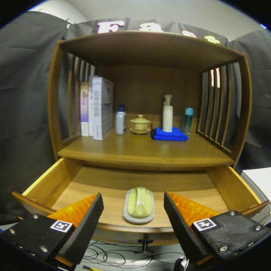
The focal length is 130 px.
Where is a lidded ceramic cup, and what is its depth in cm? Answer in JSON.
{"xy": [140, 124], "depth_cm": 51.8}
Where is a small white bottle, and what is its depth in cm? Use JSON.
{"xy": [121, 119], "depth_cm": 50.5}
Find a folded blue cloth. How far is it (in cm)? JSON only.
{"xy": [170, 135], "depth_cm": 49.2}
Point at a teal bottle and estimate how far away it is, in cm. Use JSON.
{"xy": [189, 119], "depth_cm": 51.8}
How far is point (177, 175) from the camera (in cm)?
43.6
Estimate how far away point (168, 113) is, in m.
0.532
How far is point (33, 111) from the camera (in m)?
0.679
